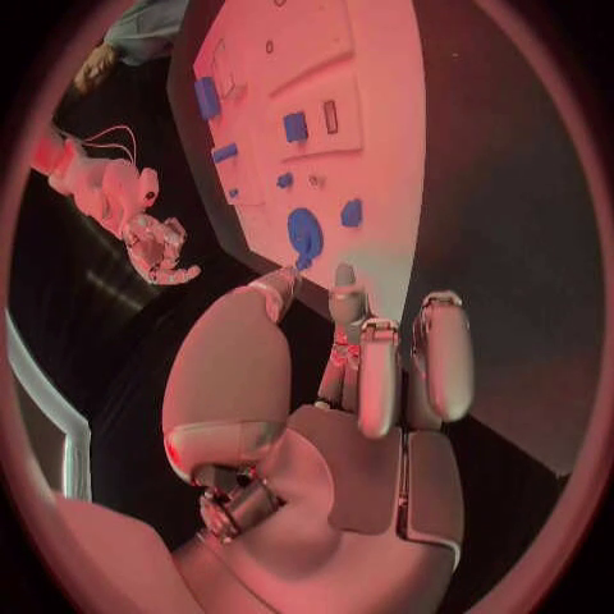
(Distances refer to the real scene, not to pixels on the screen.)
A straight line from the spot at (429, 210) to the spot at (354, 255) would be 3.9 in long.
A straight line from the spot at (371, 238) to the spot at (169, 241) would be 11.3 in long.
A straight line from the spot at (302, 115) to the spot at (308, 257) would be 5.8 in long.
The spot at (429, 210) sits 4.4 in from the camera.
The depth of the spot at (169, 241) exceeds that of the spot at (371, 238) by 1.6 in.
Along the camera's viewing axis, the spot at (302, 115) is 5.0 in out.
